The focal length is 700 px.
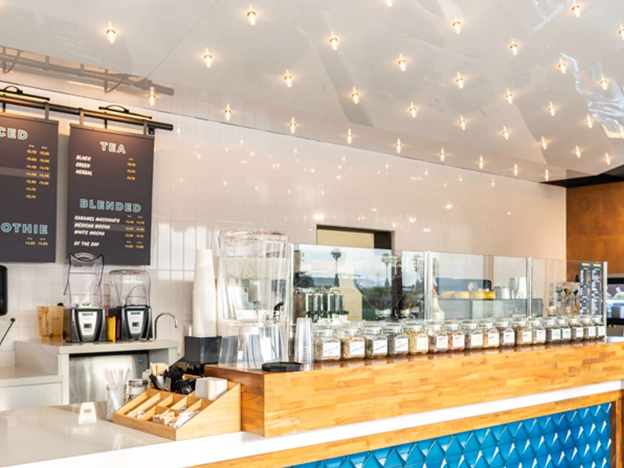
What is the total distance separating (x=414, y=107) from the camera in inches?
219

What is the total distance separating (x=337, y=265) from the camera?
119 inches

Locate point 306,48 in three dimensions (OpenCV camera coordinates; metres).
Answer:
(-0.02, -1.16, 4.49)

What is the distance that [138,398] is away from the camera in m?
2.70

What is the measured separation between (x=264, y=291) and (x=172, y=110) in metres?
3.31

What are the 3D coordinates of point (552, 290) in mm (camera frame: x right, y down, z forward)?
(1410, 330, 3958)

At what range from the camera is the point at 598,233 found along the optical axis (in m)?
9.02

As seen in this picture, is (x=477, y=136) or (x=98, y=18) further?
(x=477, y=136)

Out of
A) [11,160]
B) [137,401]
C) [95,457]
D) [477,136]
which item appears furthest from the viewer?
[477,136]

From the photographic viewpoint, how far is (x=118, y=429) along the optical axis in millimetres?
2529

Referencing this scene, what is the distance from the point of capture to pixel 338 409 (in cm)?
273

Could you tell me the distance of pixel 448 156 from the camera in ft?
23.5

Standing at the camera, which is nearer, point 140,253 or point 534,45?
point 534,45

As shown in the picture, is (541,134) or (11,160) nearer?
(11,160)

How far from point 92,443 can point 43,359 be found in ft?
8.29

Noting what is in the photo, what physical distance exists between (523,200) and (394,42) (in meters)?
4.75

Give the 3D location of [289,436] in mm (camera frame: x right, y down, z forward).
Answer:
(-81, 769, 2625)

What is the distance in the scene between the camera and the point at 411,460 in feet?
10.00

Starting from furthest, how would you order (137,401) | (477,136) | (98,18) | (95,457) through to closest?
(477,136) > (98,18) > (137,401) > (95,457)

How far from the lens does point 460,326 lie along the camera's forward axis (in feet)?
11.3

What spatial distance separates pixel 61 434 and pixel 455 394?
1677mm

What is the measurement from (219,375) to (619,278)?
652 cm

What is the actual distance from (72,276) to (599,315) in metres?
3.72
